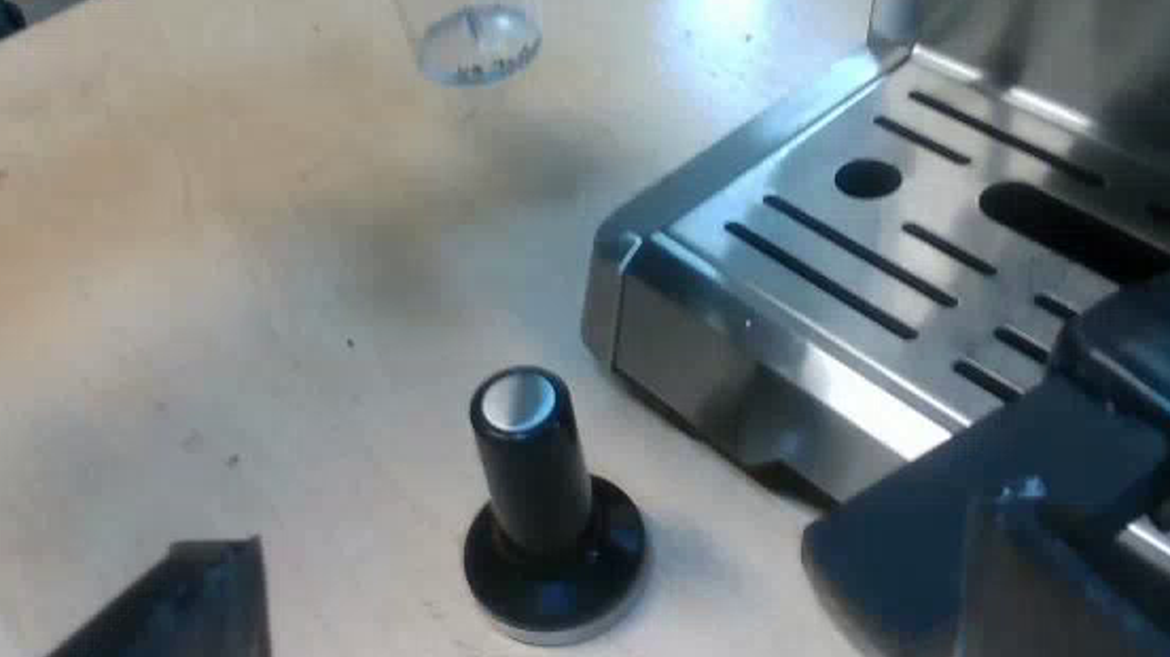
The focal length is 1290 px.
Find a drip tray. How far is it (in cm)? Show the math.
Pixel: (834, 297)
Edge pixels: (664, 406), (1082, 128)
Apparent size = sqrt((1082 - 664)^2 + (406 - 128)^2) = 502 px
Actual size ≈ 14.3 cm
Depth = focal length * actual size / apparent size = 1290 * 14.3 / 502 = 36.7 cm
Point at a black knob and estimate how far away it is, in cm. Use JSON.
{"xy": [556, 552], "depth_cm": 33.0}
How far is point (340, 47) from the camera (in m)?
0.557
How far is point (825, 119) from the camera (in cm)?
39.1
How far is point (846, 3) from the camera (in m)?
0.532
